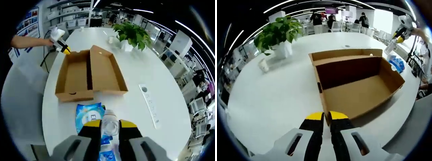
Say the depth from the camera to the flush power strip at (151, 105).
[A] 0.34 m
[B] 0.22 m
[A] 0.34 m

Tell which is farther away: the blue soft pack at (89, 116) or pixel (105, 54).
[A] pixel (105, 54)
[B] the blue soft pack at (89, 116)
[A] pixel (105, 54)

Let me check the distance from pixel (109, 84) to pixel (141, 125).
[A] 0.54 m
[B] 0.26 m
[B] 0.26 m

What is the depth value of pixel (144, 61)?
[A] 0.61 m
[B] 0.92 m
[A] 0.61 m

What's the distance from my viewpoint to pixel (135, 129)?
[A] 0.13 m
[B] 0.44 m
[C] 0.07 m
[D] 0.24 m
[C] 0.07 m

